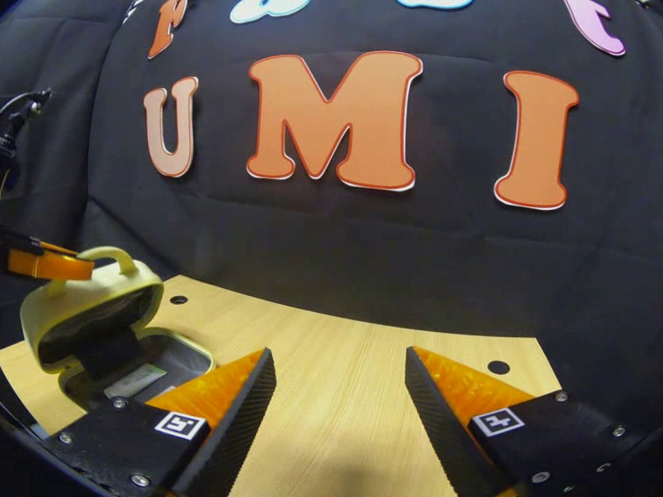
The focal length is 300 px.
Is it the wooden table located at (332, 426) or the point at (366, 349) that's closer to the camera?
It looks like the wooden table located at (332, 426) is nearer.
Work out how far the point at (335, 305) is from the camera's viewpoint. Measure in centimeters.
Close to 71.7 centimeters.
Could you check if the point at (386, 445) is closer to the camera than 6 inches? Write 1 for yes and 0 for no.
0
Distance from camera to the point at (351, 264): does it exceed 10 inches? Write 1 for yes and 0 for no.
1
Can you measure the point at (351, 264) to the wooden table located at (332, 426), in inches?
Around 15.2 inches, point to point.
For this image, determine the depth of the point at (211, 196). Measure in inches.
The depth is 27.7 inches.
